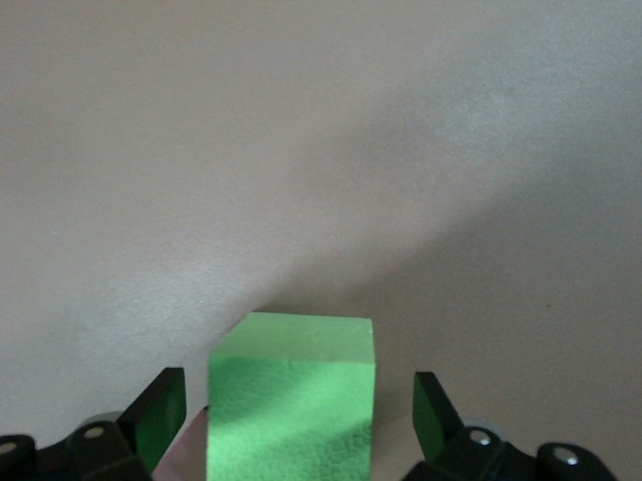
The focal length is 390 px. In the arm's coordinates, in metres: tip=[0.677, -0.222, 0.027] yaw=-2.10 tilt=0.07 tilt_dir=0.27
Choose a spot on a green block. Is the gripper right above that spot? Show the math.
Green block: pixel (292, 396)
Going straight down, the gripper lands at: (299, 391)
Gap right in the image ≈ 0.001 m
Gap up in the image ≈ 0.011 m
Image right, in the arm's axes = (cos(yaw), sin(yaw)) = (cos(-2.10), sin(-2.10)) = (-0.505, -0.863)
Image up, in the arm's axes = (-sin(yaw), cos(yaw)) = (0.863, -0.505)
Move = gap right * image right + gap up * image up = 0.001 * (-0.505, -0.863) + 0.011 * (0.863, -0.505) = (0.009, -0.006) m
Target = tip + move = (0.677, -0.222) + (0.009, -0.006) = (0.686, -0.228) m
Length of the move = sqrt(0.009^2 + (-0.006)^2) = 0.011 m
Lined up (within 0.02 m)? 0.011 < 0.02, so yes
